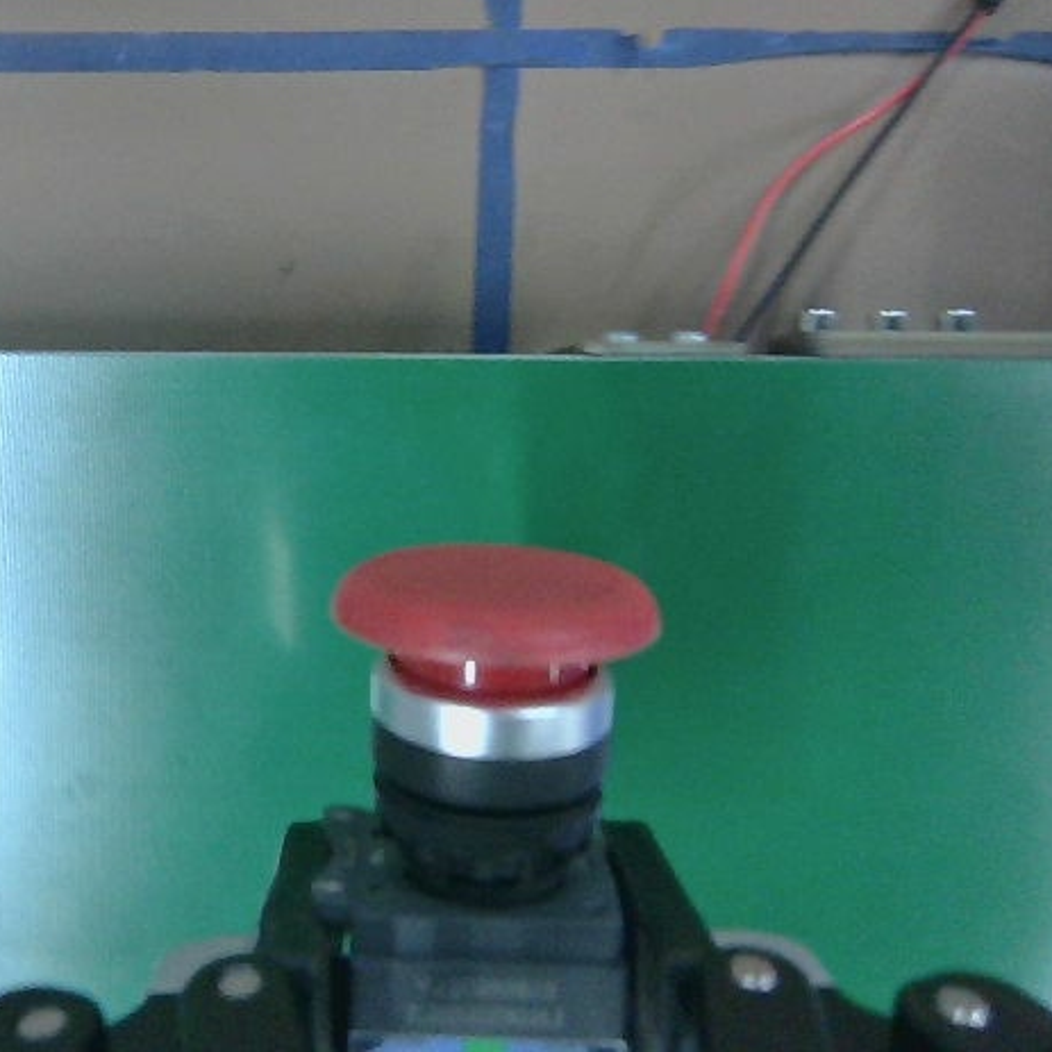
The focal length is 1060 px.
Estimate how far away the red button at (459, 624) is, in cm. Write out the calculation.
Real span ≈ 4.2 cm
Opposite edges: (341, 624), (660, 624)
Span in pixels = 660 − 341 = 319 px
Depth = focal length × real span / span in pixels = 1060 × 4.2 / 319 = 14.0 cm
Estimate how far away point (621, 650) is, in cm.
13.4
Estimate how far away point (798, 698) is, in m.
0.223
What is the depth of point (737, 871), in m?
0.227
